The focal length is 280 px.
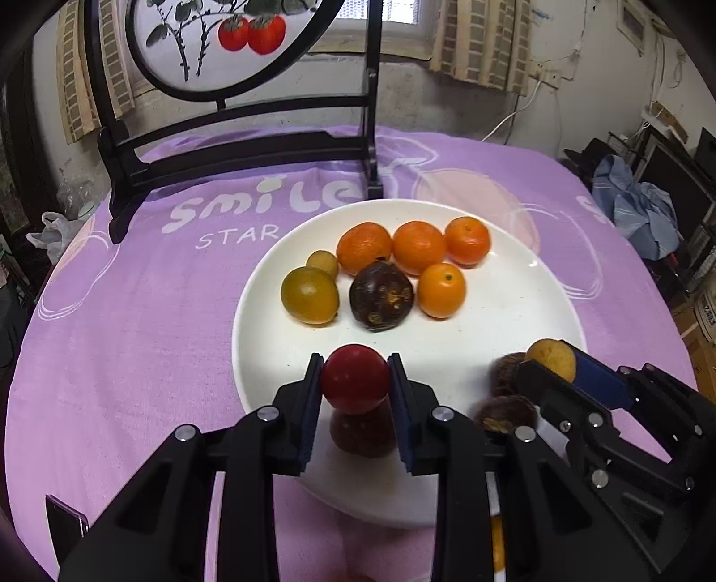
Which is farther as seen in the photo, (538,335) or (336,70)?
(336,70)

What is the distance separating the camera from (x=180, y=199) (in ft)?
0.975

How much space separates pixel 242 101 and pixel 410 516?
3.411 feet

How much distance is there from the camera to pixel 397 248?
208 mm

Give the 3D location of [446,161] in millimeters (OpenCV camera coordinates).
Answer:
(132, -189, 343)

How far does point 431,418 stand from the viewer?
0.247ft

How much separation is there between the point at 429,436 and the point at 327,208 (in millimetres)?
246

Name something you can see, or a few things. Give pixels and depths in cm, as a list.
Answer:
- dark fruit (362, 432): 11.9 cm
- white plate (514, 314): 20.4 cm
- red tomato (355, 378): 10.2 cm

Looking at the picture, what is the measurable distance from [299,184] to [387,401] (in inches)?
10.49

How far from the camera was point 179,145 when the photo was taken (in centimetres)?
36.6

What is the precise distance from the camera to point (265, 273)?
0.190 meters

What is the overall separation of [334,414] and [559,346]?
116mm

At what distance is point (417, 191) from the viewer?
0.999 ft

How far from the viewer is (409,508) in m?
0.105

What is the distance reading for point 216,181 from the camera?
310mm

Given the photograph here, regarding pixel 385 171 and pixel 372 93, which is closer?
pixel 372 93

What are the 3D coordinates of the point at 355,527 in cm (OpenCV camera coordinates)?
(0.1, 13.4, 11.6)

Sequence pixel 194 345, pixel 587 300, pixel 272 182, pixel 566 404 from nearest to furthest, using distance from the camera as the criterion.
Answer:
1. pixel 566 404
2. pixel 194 345
3. pixel 587 300
4. pixel 272 182
